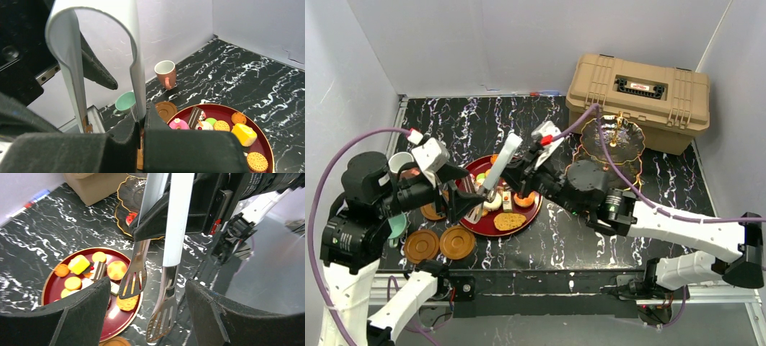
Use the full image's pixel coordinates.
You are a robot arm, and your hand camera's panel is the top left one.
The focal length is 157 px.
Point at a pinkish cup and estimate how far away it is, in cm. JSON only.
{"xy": [166, 73], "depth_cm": 58.4}
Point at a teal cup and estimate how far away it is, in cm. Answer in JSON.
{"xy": [124, 102], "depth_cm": 63.5}
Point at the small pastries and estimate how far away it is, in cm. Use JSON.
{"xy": [244, 134], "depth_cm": 41.2}
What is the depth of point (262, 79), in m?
0.580
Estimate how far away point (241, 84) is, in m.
0.587
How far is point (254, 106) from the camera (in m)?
0.517
